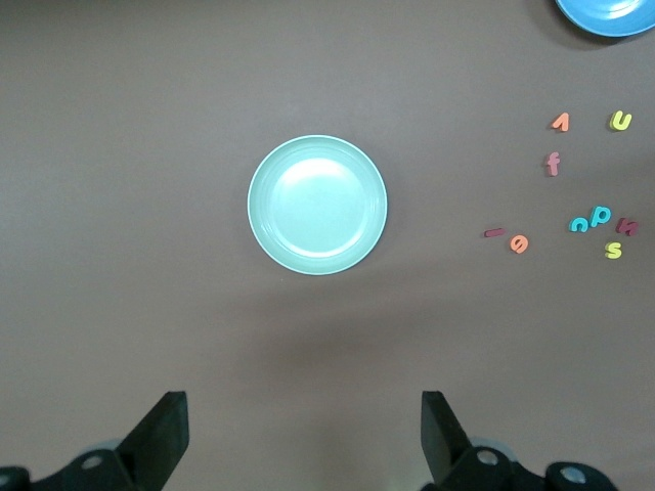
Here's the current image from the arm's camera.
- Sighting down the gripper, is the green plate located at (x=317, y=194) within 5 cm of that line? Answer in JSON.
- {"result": false}
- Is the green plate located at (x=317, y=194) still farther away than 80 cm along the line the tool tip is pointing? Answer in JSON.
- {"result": false}
